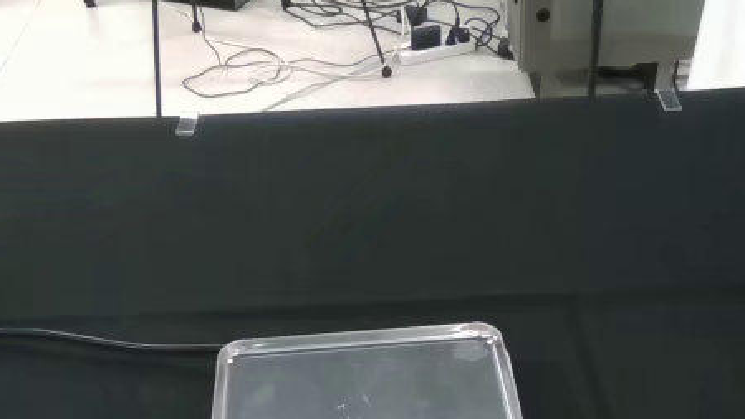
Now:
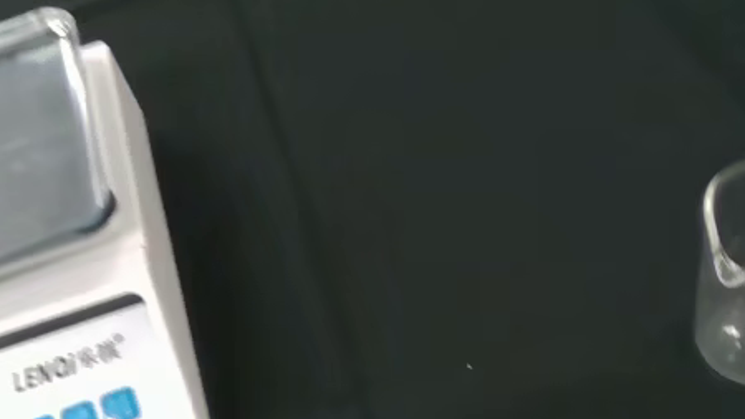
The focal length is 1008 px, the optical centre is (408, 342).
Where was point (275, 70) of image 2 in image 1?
[611, 391]
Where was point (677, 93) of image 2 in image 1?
out of view
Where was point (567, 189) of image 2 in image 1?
out of view
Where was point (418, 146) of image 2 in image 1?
out of view
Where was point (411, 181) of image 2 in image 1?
out of view
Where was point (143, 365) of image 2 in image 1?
out of view
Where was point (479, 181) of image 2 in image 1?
out of view
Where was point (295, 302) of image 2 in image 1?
out of view
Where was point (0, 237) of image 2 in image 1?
out of view
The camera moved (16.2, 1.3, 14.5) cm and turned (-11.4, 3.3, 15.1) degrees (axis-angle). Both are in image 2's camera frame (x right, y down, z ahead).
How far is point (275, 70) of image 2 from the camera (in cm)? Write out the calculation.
In image 1: (611, 391)
Lens distortion: small
Without the rotation = (611, 391) rotated by (11.4, -3.3, -15.1) degrees = (534, 144)
Parallax in x = 534 - 275 = 259 px
Pixels from centre = 534 - 408 = 126 px
Depth = (focal length × move right - pixels from centre × move ahead) / parallax = (1008 × 16.2 - 126 × 14.5) / 259 = (16329.6 - 1827) / 259 = 14502.6 / 259 = 56.0 cm
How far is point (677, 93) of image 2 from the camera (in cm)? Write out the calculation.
In image 1: out of view, so can't triangulate
Estimated depth ≈ 51.1 cm
